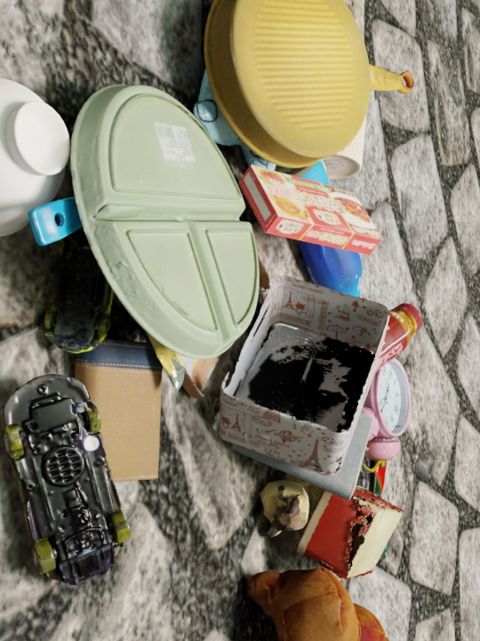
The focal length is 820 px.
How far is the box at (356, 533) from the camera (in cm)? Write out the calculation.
Opposite edges: (370, 491), (330, 570)
Real size ~ 9.7 cm
Apparent size = sqrt((370 - 330)**2 + (570 - 491)**2) = 89 px
Distance = focal length * real size / apparent size = 820 * 9.7 / 89 = 89.4 cm
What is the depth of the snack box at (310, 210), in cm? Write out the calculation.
Opposite edges: (244, 196), (380, 232)
Real size ~ 14.5 cm
Apparent size = sqrt((380 - 244)**2 + (232 - 196)**2) = 141 px
Distance = focal length * real size / apparent size = 820 * 14.5 / 141 = 84.3 cm
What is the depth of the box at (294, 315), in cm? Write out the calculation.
Opposite edges: (328, 289), (276, 461)
Real size ~ 17.5 cm
Apparent size = sqrt((328 - 276)**2 + (461 - 289)**2) = 180 px
Distance = focal length * real size / apparent size = 820 * 17.5 / 180 = 79.7 cm
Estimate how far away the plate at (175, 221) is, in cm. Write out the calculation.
Opposite edges: (108, 86), (216, 356)
Real size ~ 23.3 cm
Apparent size = sqrt((216 - 108)**2 + (356 - 86)**2) = 291 px
Distance = focal length * real size / apparent size = 820 * 23.3 / 291 = 65.7 cm
